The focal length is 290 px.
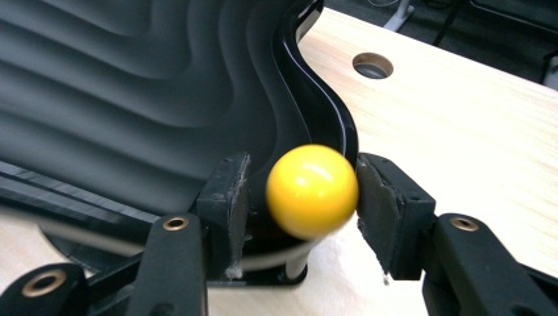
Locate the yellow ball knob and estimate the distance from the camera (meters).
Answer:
[312, 191], 0.087 meters

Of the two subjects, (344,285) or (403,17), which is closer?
(344,285)

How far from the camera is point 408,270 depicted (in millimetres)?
75

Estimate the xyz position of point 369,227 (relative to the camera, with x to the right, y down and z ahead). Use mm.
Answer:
(28, 22, 89)

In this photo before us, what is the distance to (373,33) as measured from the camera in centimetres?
38.6

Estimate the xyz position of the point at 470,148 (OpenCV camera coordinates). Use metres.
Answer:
(0.192, -0.010, 0.284)

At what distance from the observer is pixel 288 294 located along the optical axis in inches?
8.05

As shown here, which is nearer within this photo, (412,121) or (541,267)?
(541,267)

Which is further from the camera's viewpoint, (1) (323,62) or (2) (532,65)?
(2) (532,65)

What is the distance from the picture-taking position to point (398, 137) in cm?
28.8

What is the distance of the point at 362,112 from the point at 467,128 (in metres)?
0.111

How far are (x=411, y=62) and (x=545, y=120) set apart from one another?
15.4cm

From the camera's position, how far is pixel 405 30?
4.861 ft

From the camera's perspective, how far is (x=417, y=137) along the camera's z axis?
28.9 cm

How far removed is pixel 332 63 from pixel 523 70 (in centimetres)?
149.7

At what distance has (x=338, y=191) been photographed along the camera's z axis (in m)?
0.088

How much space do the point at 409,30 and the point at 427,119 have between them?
4.704 feet

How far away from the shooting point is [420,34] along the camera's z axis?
1466 mm
